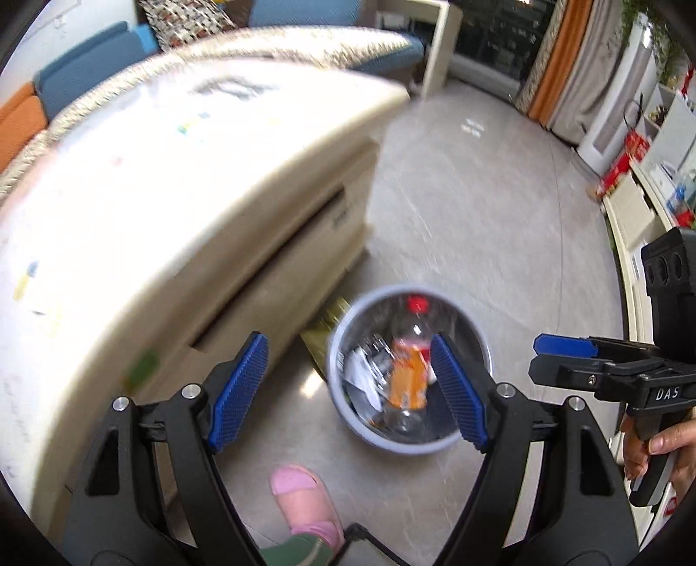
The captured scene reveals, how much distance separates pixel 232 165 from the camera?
0.206m

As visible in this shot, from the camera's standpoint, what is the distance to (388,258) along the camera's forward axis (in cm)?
73.3

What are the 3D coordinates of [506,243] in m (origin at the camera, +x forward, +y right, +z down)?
(0.824, 0.547, -0.100)

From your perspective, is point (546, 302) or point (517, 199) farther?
point (517, 199)

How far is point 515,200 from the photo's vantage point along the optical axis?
0.980 meters

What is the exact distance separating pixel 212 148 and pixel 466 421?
285 mm

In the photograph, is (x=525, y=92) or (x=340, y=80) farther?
(x=525, y=92)

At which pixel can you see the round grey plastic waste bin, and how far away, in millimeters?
[374, 440], 272 millimeters

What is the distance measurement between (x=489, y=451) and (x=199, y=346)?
313 mm

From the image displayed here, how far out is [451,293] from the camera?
0.692 metres

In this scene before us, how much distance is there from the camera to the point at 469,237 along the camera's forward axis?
2.673 feet

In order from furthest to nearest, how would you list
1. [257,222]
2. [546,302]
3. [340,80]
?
[546,302], [340,80], [257,222]

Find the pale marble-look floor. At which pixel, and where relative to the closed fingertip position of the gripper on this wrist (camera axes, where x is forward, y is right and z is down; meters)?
(487, 226), offset (0.728, 0.491, -0.196)

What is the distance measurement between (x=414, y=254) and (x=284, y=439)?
581 millimetres

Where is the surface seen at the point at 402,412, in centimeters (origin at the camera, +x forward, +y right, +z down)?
(36.4, 8.0, 21.4)

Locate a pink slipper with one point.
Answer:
(305,501)

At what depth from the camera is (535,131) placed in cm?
164.5

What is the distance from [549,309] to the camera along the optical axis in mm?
690

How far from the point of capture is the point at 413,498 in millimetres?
408

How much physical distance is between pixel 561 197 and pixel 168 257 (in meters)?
1.641
